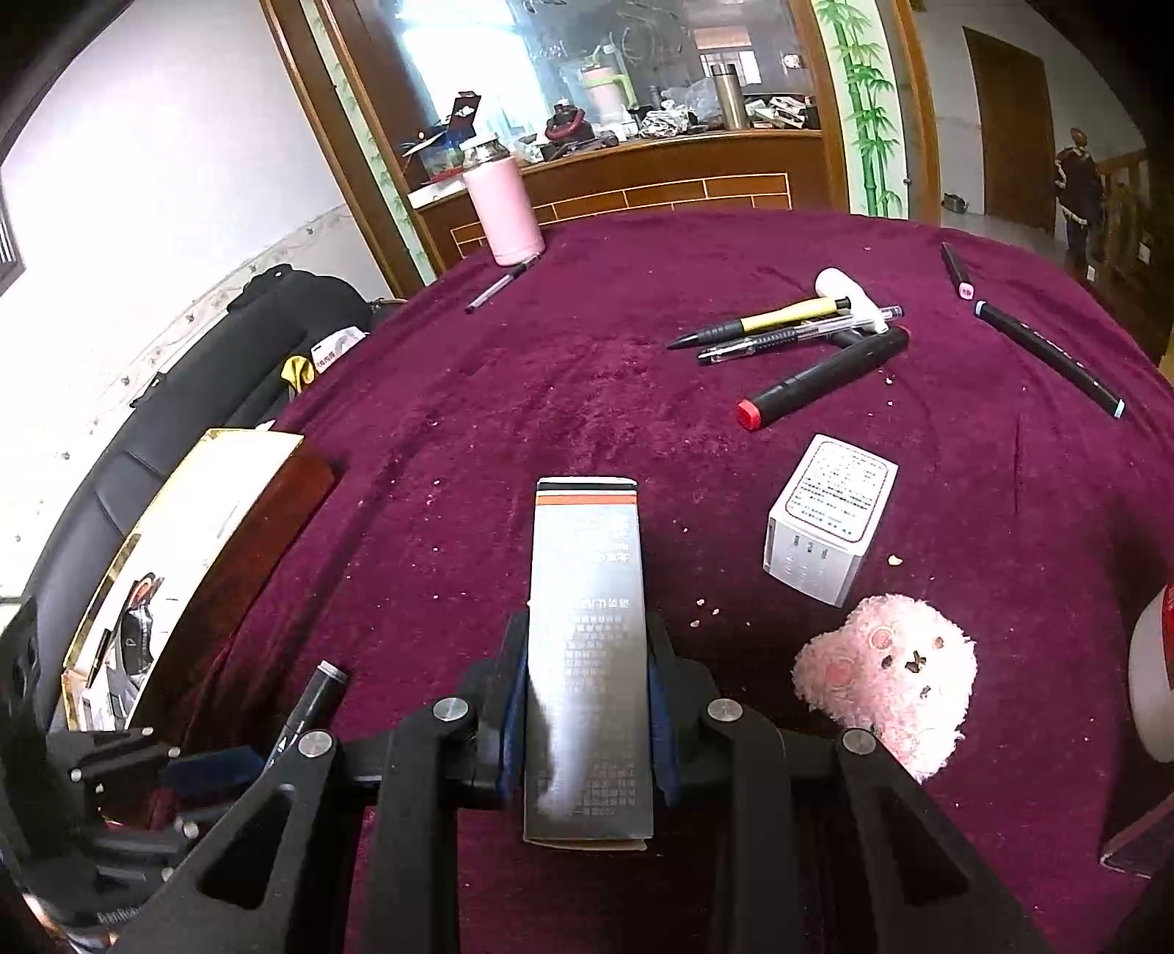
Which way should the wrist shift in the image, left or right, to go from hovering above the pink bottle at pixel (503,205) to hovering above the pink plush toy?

right

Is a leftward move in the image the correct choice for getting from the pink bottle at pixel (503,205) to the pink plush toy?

no

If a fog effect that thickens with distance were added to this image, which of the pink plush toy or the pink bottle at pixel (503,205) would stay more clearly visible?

the pink plush toy

